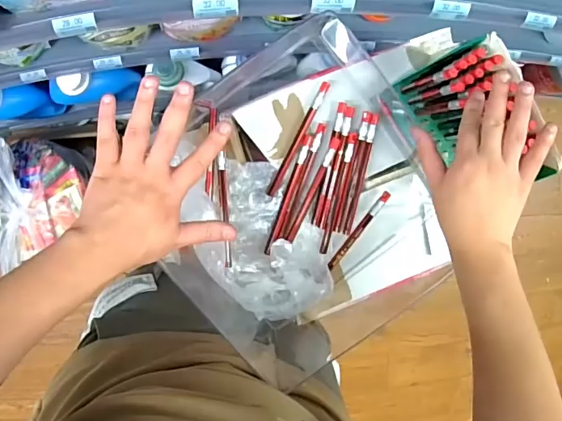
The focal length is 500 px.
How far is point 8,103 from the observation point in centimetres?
85.9

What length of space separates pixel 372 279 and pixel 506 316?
269 millimetres

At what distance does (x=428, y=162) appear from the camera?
0.471 meters

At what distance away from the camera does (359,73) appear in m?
0.597

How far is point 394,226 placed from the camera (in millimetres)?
645

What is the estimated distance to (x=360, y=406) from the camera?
4.946ft

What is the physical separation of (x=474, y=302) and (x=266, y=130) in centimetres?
31.6

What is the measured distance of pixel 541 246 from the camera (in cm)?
152.0

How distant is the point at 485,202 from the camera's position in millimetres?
424

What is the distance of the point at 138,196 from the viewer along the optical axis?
416 mm

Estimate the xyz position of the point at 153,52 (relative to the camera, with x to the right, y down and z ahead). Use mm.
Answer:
(-203, -260, 767)

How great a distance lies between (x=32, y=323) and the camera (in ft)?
1.099

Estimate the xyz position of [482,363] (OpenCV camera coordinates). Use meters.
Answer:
(0.176, 0.128, 0.393)

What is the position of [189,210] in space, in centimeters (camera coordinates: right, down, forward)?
(-9.9, -0.1, 53.7)
